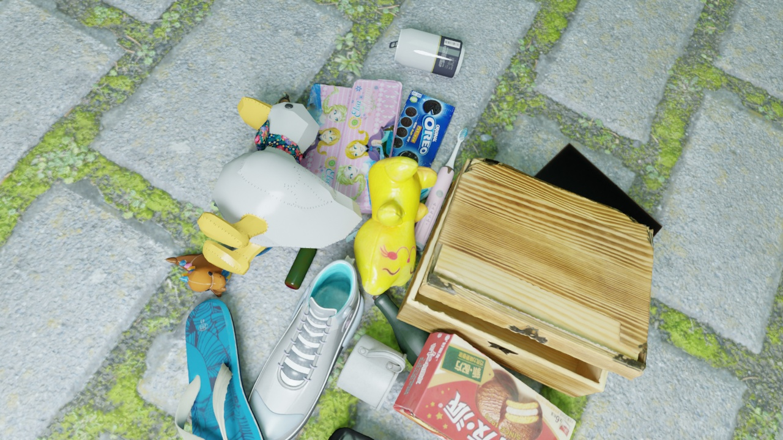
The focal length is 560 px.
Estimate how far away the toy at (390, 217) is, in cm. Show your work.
Edge pixels: (407, 157), (372, 295)
Actual size ≈ 20.3 cm
Apparent size = √((407 - 372)² + (295 - 157)²) = 142 px
Distance = focal length × actual size / apparent size = 560 × 20.3 / 142 = 80.1 cm
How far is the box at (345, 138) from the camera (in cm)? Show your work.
Edge pixels: (361, 79), (362, 213)
Actual size ≈ 21.4 cm
Apparent size = √((362 - 361)² + (213 - 79)²) = 134 px
Distance = focal length × actual size / apparent size = 560 × 21.4 / 134 = 89.4 cm
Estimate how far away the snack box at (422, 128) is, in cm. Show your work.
Edge pixels: (433, 97), (410, 157)
Actual size ≈ 10.7 cm
Apparent size = √((433 - 410)² + (157 - 97)²) = 64 px
Distance = focal length × actual size / apparent size = 560 × 10.7 / 64 = 93.6 cm
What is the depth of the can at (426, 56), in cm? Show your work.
Edge pixels: (389, 44), (461, 63)
Actual size ≈ 13.0 cm
Apparent size = √((461 - 389)² + (63 - 44)²) = 74 px
Distance = focal length × actual size / apparent size = 560 × 13.0 / 74 = 98.4 cm
